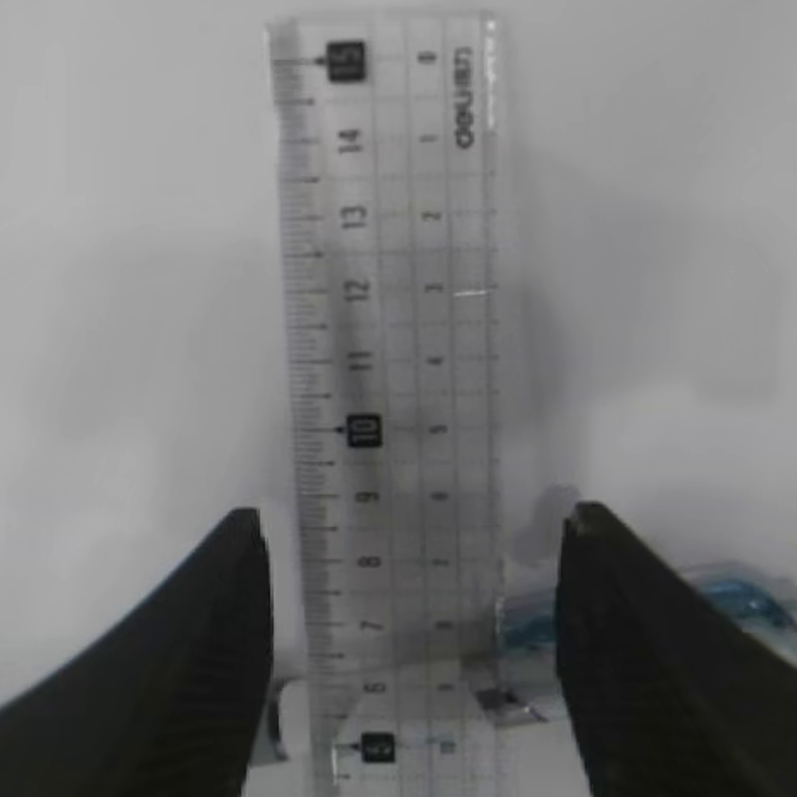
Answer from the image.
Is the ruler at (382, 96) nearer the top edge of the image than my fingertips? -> Yes.
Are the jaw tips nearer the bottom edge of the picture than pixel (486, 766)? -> No.
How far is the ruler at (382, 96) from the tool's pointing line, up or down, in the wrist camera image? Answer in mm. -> Up: 58 mm.
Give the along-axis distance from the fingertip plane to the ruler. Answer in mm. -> Approximately 17 mm.
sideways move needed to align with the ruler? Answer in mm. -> Left: 3 mm.
